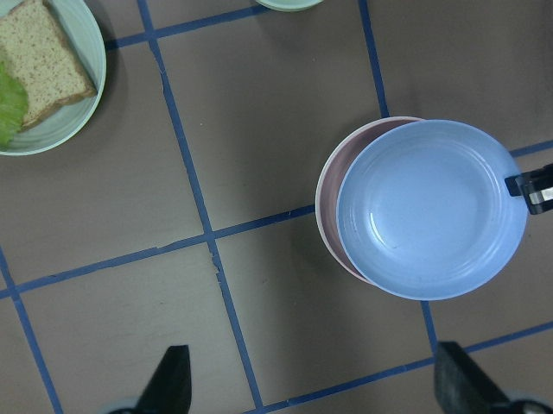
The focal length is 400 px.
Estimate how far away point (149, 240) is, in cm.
48.3
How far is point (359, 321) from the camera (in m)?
0.516
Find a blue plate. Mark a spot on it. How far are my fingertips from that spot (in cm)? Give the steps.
Where the fingertips would meet: pixel (309, 351), depth ≈ 16.0 cm
Blue plate: pixel (430, 222), depth ≈ 44.3 cm
Ahead = object depth − fingertip depth = 44.3 − 16.0 = 28.3 cm
Right of the fingertips ≈ 15.5 cm
Down from the fingertips ≈ -4.1 cm
Straight-line distance = √(ahead² + right² + down²) = √(28.3² + 15.5² + (-4.1)²) = 32.5 cm
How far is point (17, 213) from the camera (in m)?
0.468
